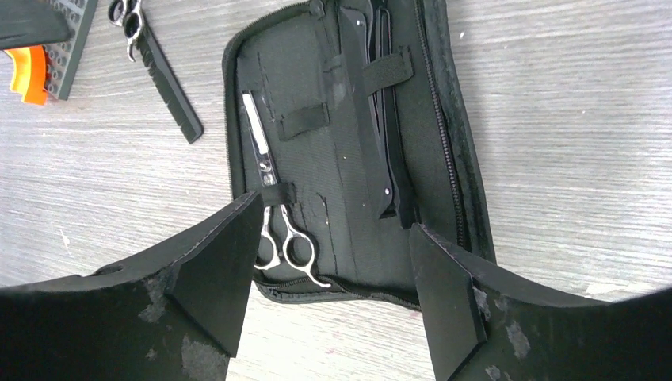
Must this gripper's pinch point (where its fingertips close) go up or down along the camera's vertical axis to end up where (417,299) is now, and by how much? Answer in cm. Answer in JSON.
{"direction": "down", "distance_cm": 5.1}

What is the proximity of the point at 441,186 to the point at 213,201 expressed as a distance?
0.19 metres

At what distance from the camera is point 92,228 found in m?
0.36

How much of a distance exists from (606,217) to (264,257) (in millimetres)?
222

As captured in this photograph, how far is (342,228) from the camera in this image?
23.7 centimetres

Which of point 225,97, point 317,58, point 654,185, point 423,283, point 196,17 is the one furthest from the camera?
point 196,17

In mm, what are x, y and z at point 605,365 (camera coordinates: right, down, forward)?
(35, 23, 45)

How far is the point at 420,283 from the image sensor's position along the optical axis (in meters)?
0.13

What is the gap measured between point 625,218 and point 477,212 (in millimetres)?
74

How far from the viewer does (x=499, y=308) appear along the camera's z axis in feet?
0.22

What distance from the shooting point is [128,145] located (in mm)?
336

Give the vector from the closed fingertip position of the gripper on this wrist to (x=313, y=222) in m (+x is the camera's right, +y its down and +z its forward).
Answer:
(-0.014, 0.005, 0.096)

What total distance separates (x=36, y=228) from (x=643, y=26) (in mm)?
585

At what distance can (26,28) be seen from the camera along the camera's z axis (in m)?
0.14

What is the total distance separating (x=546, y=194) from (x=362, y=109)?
4.67 inches

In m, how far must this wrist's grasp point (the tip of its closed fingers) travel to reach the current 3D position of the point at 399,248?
0.08

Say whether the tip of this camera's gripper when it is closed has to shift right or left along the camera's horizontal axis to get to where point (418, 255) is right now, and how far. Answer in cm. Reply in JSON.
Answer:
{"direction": "right", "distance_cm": 3.4}

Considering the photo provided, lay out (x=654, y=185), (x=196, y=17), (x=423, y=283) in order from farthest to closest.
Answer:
1. (x=196, y=17)
2. (x=654, y=185)
3. (x=423, y=283)

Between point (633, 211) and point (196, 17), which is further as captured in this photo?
point (196, 17)

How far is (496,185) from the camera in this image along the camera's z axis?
202mm

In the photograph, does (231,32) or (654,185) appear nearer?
(654,185)

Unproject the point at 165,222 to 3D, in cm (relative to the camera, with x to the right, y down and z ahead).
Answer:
(-16.1, 2.9, 31.7)

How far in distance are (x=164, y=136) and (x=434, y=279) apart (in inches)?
11.48

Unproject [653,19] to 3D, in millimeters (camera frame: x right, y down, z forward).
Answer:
(159, -86, 171)

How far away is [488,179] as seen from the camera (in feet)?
0.67

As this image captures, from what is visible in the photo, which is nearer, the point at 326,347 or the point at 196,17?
the point at 326,347

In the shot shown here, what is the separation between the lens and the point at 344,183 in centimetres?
23.6
